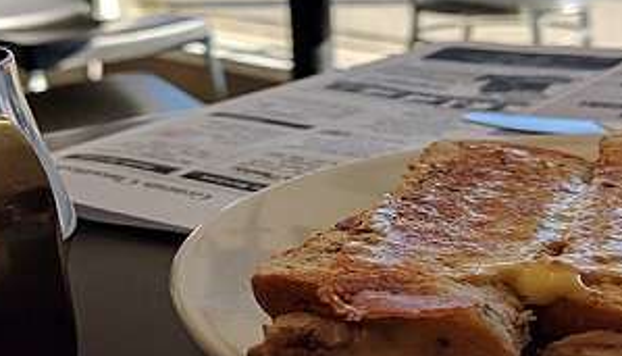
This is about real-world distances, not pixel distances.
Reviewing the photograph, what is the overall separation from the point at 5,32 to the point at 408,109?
181 cm

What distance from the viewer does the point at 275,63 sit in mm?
3553

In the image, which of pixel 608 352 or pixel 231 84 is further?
pixel 231 84

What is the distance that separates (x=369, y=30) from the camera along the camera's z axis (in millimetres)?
3450

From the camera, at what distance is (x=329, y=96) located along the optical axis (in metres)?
0.86

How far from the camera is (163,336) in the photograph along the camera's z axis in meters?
0.44

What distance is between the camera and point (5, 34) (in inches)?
93.2

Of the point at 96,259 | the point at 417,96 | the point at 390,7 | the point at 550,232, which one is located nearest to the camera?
the point at 550,232

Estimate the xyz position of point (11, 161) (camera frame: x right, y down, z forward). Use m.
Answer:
(-0.10, -0.01, 0.32)

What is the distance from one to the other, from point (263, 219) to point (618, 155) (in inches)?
7.3

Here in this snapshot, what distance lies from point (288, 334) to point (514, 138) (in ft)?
0.95

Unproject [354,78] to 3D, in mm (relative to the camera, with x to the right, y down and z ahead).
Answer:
(41, -94, 922)

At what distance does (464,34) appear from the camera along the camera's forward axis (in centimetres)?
294

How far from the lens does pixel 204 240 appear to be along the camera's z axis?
0.45 m

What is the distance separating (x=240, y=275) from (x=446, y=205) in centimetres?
10

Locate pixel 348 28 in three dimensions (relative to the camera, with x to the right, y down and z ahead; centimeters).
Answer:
(14, -54, 351)

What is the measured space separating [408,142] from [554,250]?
1.11 ft

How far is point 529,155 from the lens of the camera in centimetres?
51

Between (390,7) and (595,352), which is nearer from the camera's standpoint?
(595,352)

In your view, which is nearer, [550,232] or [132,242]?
[550,232]

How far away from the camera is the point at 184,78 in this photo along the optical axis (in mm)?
3649

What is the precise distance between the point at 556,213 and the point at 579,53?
0.56 m

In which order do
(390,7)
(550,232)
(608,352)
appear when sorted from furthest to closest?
(390,7) → (550,232) → (608,352)
